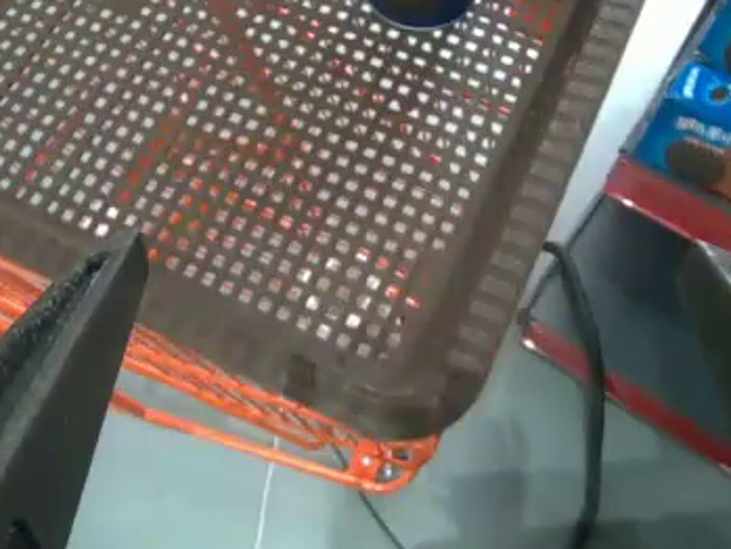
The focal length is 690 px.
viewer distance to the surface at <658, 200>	26.8 inches
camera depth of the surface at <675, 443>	42.1 inches
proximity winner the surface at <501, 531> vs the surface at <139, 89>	The surface at <139, 89>
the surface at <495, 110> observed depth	14.9 inches
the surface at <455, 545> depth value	41.0 inches
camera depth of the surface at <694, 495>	41.1 inches
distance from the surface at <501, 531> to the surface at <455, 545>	3.0 inches
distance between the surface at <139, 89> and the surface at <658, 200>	20.2 inches
